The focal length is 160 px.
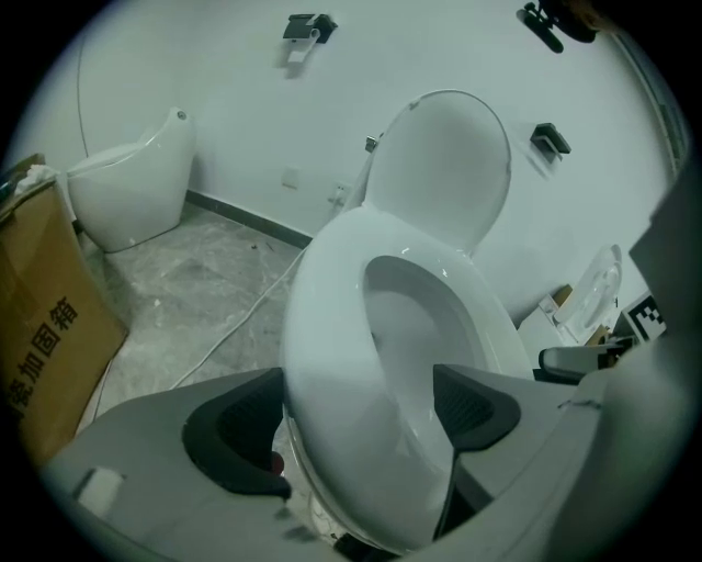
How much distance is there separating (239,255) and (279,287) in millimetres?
264

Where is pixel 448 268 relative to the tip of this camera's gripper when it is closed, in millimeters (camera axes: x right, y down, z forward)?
(186, -79, 206)

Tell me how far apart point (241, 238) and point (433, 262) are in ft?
2.854

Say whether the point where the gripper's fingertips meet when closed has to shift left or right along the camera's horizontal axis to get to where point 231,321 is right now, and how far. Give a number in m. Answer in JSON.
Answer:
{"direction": "left", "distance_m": 0.393}

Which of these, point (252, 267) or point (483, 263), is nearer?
point (252, 267)

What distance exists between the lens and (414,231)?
36.1 centimetres

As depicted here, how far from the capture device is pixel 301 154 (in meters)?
0.595

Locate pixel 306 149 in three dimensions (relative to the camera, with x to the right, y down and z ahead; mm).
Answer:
(-205, -560, 582)

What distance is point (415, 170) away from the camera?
323 mm

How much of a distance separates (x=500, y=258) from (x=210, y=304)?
1.271m

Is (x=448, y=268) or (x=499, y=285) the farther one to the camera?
(x=499, y=285)

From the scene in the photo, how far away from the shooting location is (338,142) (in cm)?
55.2

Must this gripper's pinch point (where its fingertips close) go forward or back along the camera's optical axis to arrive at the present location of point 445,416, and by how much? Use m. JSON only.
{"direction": "back", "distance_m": 0.048}

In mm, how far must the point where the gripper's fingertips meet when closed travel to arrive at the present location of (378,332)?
337

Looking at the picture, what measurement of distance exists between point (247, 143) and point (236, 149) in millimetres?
81

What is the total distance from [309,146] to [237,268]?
1.956 ft

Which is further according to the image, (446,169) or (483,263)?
(483,263)

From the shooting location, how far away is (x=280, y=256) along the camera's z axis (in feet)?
2.480

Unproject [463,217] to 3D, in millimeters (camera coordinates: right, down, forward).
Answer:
(269, -156, 351)

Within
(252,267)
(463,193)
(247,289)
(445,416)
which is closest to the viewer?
(445,416)

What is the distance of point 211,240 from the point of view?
2.108 ft

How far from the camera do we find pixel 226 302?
47.6cm

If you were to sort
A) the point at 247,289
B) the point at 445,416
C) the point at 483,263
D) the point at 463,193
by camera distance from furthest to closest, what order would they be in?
the point at 483,263, the point at 247,289, the point at 463,193, the point at 445,416

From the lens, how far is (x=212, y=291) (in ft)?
1.566

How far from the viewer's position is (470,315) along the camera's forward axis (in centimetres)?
25.1

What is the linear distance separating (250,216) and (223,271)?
0.399 meters

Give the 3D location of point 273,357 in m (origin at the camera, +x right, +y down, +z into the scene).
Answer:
(-0.234, 0.222, 0.425)
